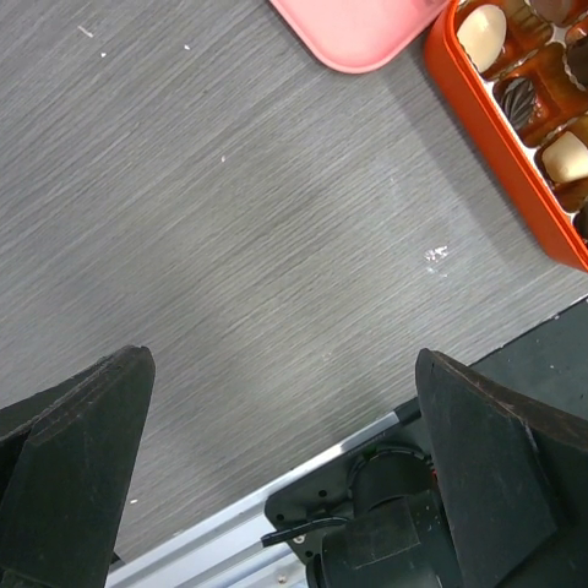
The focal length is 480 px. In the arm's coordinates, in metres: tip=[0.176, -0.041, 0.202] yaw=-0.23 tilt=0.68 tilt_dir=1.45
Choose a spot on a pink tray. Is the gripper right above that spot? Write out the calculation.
Pink tray: pixel (354, 36)
Spot straight below the gripper: (309, 266)
Error right in the picture ≈ 0.026 m
Error up in the picture ≈ 0.146 m
Picture right, in the arm's axes = (cos(yaw), sin(yaw)) = (cos(-0.23), sin(-0.23)) = (0.974, -0.228)
Picture up, in the arm's axes = (-sin(yaw), cos(yaw)) = (0.228, 0.974)
Move = error right × picture right + error up × picture up = 0.026 × (0.974, -0.228) + 0.146 × (0.228, 0.974) = (0.059, 0.136) m
Target = tip + move = (0.176, -0.041) + (0.059, 0.136) = (0.235, 0.095) m
Length of the move = √(0.059² + 0.136²) = 0.148 m
Lined up (within 0.02 m)? 0.148 ≥ 0.02, so no
